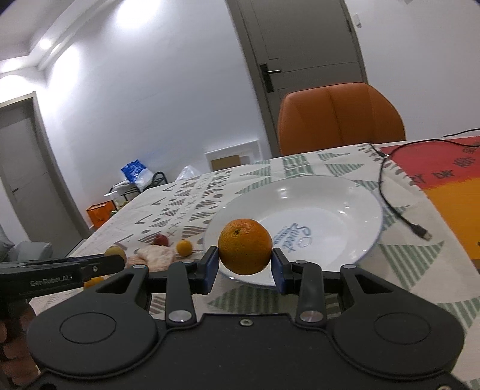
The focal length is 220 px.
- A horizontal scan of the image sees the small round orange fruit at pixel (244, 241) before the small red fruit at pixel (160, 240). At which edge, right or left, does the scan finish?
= left
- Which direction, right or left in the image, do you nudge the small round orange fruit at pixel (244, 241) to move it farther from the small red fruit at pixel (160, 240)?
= right
